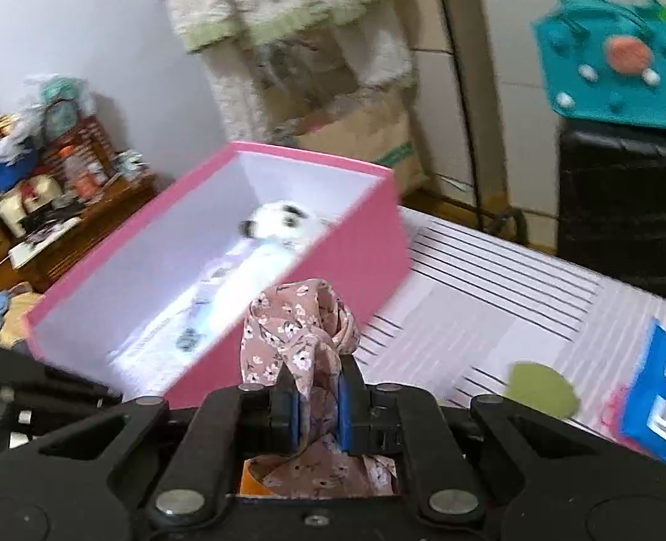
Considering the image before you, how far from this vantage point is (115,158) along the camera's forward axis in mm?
1235

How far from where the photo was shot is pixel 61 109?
115.2cm

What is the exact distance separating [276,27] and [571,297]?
34.61 inches

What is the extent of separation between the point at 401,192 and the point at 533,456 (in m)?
1.292

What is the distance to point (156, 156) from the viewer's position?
1.544 m

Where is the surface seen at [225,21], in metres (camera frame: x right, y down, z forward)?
(-0.224, -0.530, 0.864)

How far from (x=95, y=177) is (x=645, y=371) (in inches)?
50.71

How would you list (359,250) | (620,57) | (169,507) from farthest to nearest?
(620,57), (359,250), (169,507)

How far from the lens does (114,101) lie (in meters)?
1.360

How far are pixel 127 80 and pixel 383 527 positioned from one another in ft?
5.335

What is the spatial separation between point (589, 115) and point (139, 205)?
111.4 centimetres

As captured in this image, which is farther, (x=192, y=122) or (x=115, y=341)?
(x=192, y=122)

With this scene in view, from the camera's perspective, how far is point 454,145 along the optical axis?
137.6 centimetres

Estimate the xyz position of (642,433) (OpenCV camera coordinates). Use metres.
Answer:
(0.171, 0.089, 0.201)

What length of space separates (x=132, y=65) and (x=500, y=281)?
1445 millimetres

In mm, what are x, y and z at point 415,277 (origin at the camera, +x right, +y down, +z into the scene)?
(74, 7, 412)

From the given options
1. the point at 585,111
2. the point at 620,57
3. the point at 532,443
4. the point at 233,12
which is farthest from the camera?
the point at 233,12

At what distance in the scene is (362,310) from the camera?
0.375m

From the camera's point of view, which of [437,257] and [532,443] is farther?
[437,257]

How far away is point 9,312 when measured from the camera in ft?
3.247

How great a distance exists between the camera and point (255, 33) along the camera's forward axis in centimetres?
93.1

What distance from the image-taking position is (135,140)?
4.806ft

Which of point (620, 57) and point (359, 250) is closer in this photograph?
point (359, 250)
